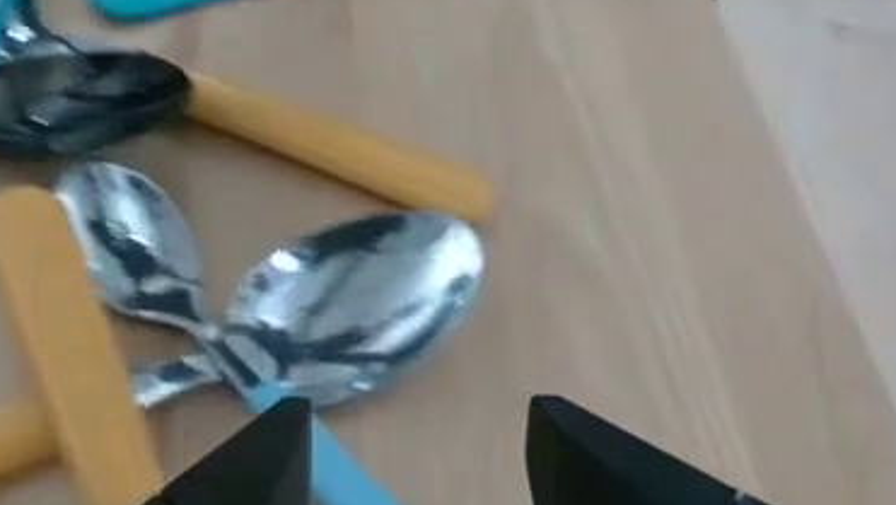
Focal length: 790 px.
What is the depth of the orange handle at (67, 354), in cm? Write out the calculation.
Actual size ≈ 1.7 cm
Endpoints: (31, 368), (113, 338)
Apparent size = sqrt((113 - 31)^2 + (368 - 338)^2) = 87 px
Depth = focal length * actual size / apparent size = 790 * 1.7 / 87 = 15.4 cm
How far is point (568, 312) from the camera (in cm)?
20.2
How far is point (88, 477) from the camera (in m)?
0.15
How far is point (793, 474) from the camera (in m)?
0.19
